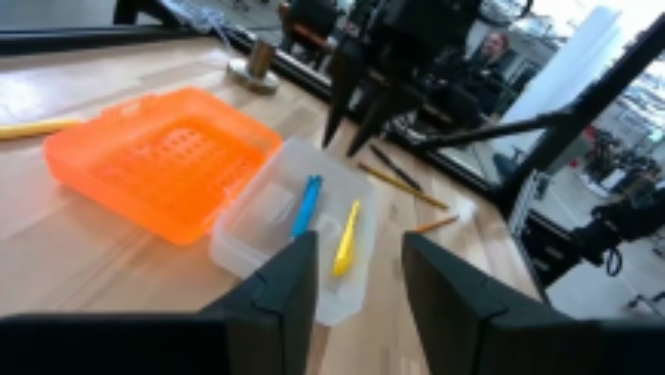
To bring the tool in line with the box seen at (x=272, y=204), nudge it left.
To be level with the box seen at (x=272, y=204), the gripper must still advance 25 centimeters.
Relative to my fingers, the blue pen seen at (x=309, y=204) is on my left.
